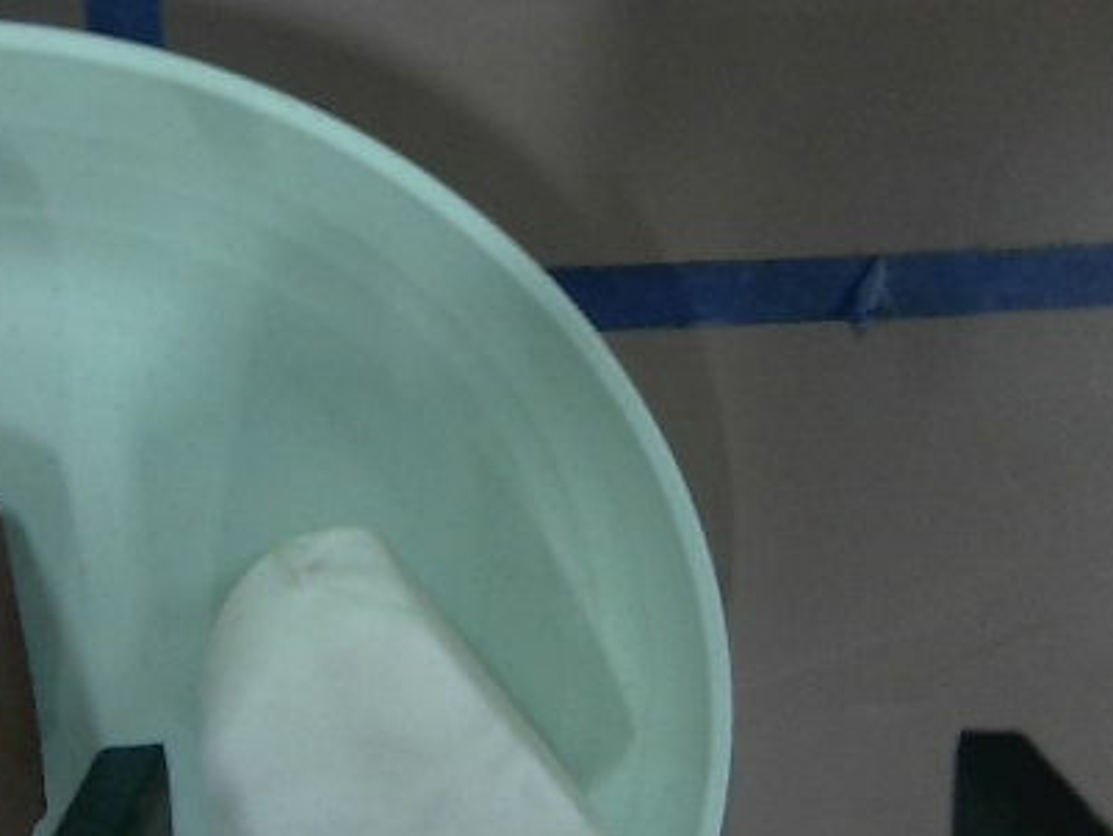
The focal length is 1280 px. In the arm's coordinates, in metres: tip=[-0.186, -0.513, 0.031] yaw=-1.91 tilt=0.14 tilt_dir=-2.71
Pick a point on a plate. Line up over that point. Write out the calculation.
Plate: pixel (78, 275)
Spot straight below the gripper: (544, 746)
Gap right in the picture ≈ -0.058 m
Gap up in the picture ≈ 0.060 m
Picture right, in the arm's axes = (cos(yaw), sin(yaw)) = (cos(-1.91), sin(-1.91)) = (-0.333, -0.943)
Picture up, in the arm's axes = (-sin(yaw), cos(yaw)) = (0.943, -0.333)
Move = gap right * picture right + gap up * picture up = -0.058 * (-0.333, -0.943) + 0.060 * (0.943, -0.333) = (0.076, 0.035) m
Goal = tip + move = (-0.186, -0.513) + (0.076, 0.035) = (-0.110, -0.478) m
Distance to move = sqrt(0.076^2 + 0.035^2) = 0.084 m
Lined up before the move (within 0.02 m)? 0.084 >= 0.02, so no
